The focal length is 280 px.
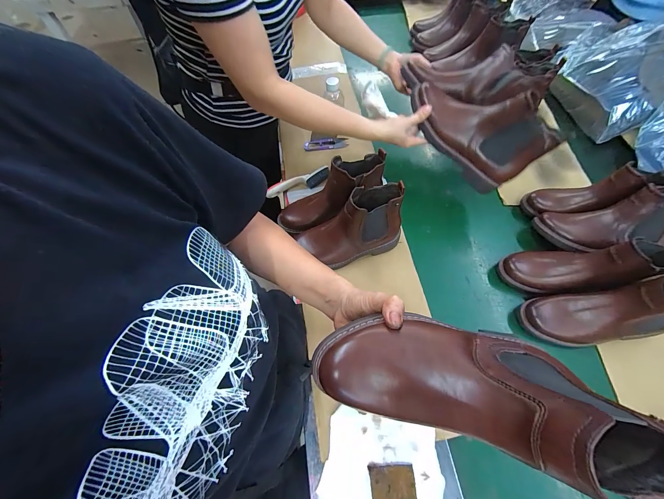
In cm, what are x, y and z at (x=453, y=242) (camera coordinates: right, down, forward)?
(28.9, -1.7, 67.4)

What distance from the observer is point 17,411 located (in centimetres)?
14.2

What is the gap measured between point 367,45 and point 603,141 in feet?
2.252

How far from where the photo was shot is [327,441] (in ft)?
1.538

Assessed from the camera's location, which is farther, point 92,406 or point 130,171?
point 130,171

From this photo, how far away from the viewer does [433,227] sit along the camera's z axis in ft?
2.283

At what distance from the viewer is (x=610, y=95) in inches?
30.05

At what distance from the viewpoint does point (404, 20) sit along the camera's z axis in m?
1.160

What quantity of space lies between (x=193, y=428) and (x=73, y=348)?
10.5cm

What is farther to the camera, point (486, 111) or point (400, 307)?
point (486, 111)

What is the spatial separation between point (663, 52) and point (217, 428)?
1.344 metres

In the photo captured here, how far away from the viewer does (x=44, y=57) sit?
0.537 feet

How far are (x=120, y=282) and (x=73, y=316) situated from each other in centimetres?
3.0

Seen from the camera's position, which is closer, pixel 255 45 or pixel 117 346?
pixel 117 346

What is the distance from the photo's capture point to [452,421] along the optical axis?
24.9 centimetres

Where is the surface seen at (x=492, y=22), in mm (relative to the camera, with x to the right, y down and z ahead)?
(457, -646, 809)

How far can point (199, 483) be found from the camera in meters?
0.223

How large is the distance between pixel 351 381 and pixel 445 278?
437 mm

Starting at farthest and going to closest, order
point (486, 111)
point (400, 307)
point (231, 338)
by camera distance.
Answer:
point (486, 111)
point (400, 307)
point (231, 338)

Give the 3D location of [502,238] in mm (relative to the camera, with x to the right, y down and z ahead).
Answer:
(403, -26, 672)

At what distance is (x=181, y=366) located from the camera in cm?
20.8

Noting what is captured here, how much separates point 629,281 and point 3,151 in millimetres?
780

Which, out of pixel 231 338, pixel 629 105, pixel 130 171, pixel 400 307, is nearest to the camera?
pixel 130 171
